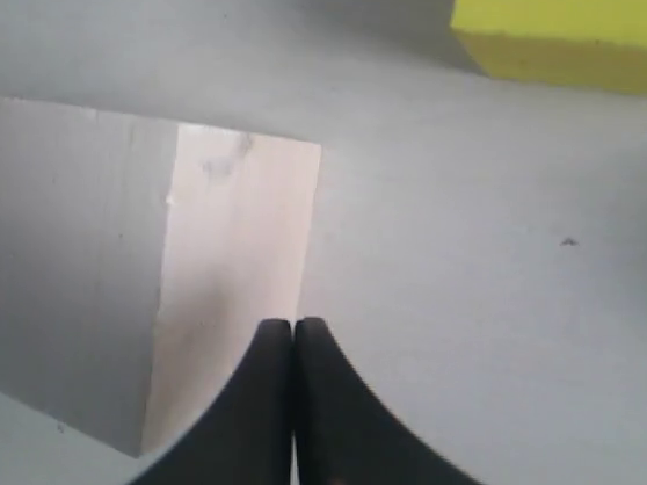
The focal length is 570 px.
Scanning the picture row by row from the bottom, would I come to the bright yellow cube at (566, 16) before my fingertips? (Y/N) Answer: N
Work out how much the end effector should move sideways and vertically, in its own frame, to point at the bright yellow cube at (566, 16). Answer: 5.1 cm to the right, 6.8 cm up
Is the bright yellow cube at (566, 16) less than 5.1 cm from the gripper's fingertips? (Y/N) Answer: N
